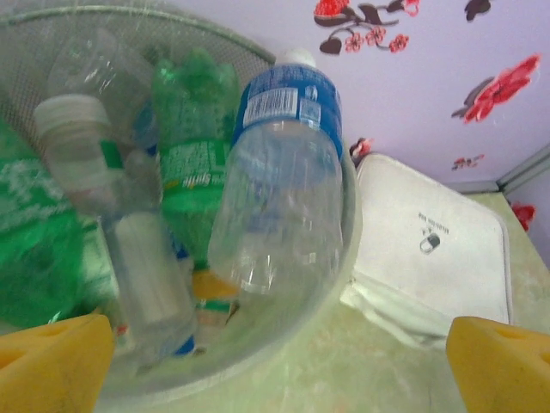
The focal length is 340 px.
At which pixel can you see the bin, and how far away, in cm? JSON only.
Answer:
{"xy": [266, 331], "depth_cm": 15.8}

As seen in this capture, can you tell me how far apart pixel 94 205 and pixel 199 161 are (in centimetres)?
6.4

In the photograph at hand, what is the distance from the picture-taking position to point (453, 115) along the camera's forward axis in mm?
498

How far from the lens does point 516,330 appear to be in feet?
0.246

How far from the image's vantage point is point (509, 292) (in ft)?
1.497

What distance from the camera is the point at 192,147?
20.3 centimetres

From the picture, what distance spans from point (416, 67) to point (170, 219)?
1.138 ft

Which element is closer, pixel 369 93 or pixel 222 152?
pixel 222 152

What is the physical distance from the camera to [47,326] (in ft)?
0.268

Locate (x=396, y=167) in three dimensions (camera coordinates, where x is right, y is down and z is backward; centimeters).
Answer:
(18.8, -6.0, -52.1)

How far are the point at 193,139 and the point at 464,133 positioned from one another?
19.79 inches

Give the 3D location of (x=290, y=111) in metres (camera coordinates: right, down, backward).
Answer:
(0.008, -0.049, -0.173)

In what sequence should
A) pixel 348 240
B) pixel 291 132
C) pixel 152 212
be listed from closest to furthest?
pixel 291 132 → pixel 348 240 → pixel 152 212

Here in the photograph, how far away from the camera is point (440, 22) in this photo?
35.0 cm

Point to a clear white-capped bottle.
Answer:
(82,146)

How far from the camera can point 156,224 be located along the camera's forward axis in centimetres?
21.7

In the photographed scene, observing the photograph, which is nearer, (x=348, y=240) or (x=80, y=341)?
(x=80, y=341)

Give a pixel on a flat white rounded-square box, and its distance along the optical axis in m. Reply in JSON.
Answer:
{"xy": [430, 241], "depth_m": 0.467}

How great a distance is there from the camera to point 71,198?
185 mm

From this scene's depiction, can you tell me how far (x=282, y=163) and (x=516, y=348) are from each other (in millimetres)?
114

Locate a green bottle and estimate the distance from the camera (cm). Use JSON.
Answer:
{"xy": [193, 155], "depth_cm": 20.1}
